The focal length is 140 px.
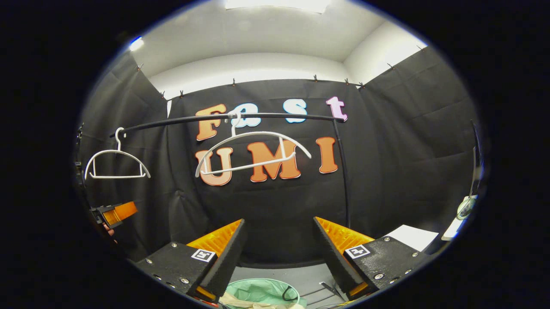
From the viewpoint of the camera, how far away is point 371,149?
3.418 ft

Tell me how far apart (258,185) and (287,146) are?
406 mm

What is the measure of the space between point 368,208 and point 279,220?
0.803 metres

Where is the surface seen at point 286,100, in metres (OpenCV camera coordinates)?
(0.096, -0.567, 1.105)

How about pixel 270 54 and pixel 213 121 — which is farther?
pixel 270 54

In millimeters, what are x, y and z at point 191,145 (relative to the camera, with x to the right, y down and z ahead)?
(-720, -117, 1009)

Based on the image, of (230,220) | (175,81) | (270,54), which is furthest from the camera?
(270,54)

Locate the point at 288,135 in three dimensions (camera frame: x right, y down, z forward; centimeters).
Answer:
(10.0, -19.9, 106.0)

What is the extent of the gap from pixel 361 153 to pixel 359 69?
5.918 feet

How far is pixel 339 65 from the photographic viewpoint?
1.740 metres

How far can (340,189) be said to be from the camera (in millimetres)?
976

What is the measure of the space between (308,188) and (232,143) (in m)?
0.706

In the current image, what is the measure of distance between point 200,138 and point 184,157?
0.225 metres

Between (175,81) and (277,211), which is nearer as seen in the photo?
(277,211)

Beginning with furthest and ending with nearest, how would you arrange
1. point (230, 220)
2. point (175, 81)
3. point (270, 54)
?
point (270, 54), point (175, 81), point (230, 220)

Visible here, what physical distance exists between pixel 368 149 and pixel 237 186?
1.172 metres

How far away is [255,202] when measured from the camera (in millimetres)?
963

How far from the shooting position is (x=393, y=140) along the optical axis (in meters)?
0.872

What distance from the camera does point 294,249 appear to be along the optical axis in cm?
88.6

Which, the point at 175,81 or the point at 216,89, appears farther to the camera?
the point at 175,81

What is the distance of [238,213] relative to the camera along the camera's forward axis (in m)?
0.944

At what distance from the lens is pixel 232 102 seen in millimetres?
1086

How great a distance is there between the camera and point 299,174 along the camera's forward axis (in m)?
1.005
